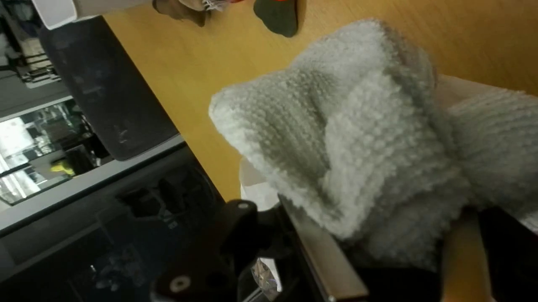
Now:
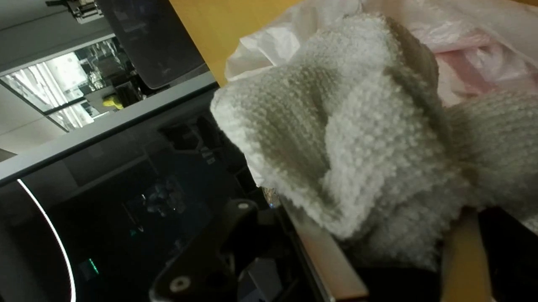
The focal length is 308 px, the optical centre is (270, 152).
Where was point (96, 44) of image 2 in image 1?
[45, 108]
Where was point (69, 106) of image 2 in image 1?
[10, 174]
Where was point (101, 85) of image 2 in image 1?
[49, 150]
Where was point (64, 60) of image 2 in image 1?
[7, 124]
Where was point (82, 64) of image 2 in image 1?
[28, 128]
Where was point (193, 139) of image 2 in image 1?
[153, 203]
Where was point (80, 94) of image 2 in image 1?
[24, 159]
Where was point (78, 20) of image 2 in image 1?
[27, 84]
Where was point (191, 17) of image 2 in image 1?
[165, 88]
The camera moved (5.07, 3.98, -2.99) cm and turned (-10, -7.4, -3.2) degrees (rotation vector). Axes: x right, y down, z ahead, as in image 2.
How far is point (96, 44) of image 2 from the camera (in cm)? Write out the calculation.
Same point in image 1: (45, 108)
Lens distortion: small
With the camera's turn undone = (45, 108) rotated by (10, 7.4, 3.2) degrees = (97, 46)
Shift in y = 46 - 44 = 2 px, too small to triangulate
Depth ≈ 567.8 cm
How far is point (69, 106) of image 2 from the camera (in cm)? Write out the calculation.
Same point in image 1: (10, 174)
Lens distortion: small
With the camera's turn undone = (10, 174) rotated by (10, 7.4, 3.2) degrees = (71, 108)
Shift in x = 71 - 69 = 2 px, too small to triangulate
Depth ≈ 565.3 cm
